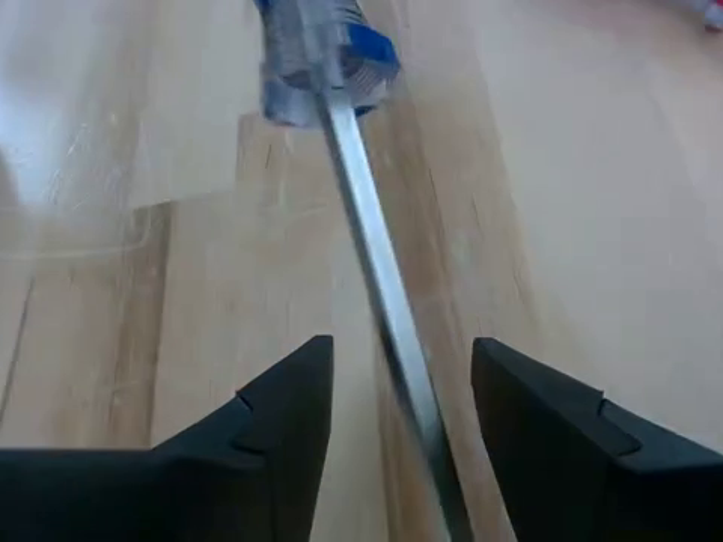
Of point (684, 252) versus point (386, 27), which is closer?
point (684, 252)

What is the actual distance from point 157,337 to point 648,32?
0.18 m

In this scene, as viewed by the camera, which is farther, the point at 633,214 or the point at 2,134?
the point at 2,134

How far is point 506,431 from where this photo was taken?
0.09 metres

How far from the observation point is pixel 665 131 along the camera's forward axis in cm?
13.6

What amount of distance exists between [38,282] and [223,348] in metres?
0.08

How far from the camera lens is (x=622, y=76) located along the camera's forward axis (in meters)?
0.15

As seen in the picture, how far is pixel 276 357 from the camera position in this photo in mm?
139

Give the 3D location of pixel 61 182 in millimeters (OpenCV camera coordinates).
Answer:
(-119, -35, 191)

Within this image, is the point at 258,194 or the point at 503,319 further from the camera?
the point at 258,194

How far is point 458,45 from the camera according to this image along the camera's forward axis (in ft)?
0.55

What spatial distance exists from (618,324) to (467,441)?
47mm

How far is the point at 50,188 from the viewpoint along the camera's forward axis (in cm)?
19.1

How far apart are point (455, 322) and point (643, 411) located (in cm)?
4.8

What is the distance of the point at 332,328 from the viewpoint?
13.8 centimetres

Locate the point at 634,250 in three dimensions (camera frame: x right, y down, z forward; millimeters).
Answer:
(71, -5, 126)

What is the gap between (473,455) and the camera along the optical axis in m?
0.12
